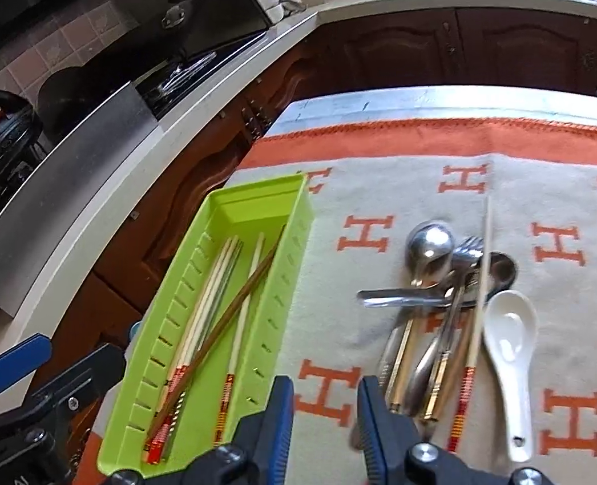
What is the distance between the camera and the spot at pixel (526,457)? ~132 millimeters
Does the spot at pixel (334,455) appear deeper in the image than the spot at pixel (299,97)? Reply YES or NO. NO
am i right that the spot at pixel (247,218) is further from camera than the spot at pixel (170,118)
Reply YES or NO. NO
From the camera, how far is the spot at pixel (408,309)? ~243 millimeters
Tell me if the spot at pixel (425,291) is beyond 300 millimeters from the camera. Reply YES or NO. NO
Work out how far the spot at pixel (425,291) is from the spot at pixel (170,118). ~448 millimeters
